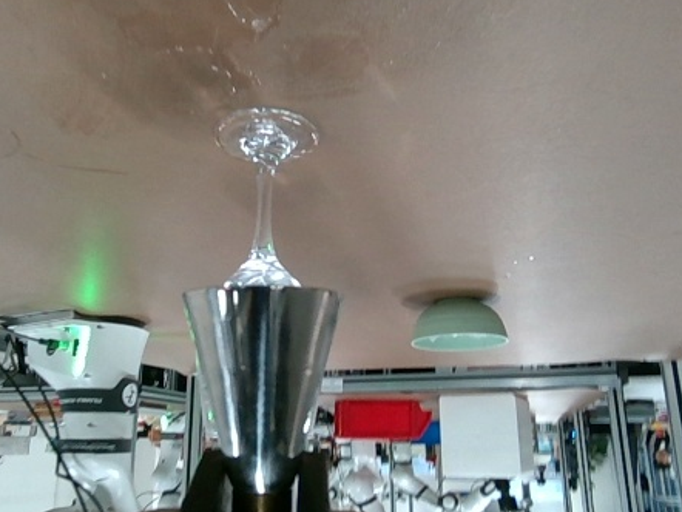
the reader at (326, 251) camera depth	No reader in view.
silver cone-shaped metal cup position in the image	(263, 369)
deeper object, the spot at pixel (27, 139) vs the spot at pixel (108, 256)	The spot at pixel (108, 256).
